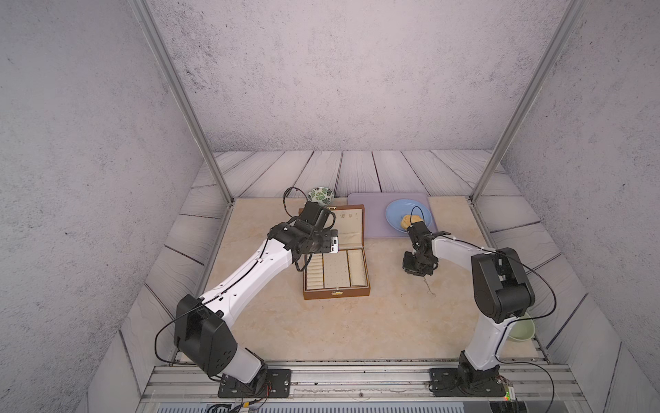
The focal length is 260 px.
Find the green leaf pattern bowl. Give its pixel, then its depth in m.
(323, 195), 1.217 m
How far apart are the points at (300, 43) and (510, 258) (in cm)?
81.7
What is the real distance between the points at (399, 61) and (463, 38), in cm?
19.1
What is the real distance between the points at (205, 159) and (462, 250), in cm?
100.4
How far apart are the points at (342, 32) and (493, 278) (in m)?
0.776
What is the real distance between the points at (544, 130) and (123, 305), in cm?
133.6
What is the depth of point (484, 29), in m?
0.767
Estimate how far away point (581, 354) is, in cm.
74.2
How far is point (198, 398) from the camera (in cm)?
72.7
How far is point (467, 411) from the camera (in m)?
0.705
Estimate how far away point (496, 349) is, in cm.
59.2
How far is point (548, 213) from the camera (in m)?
0.841
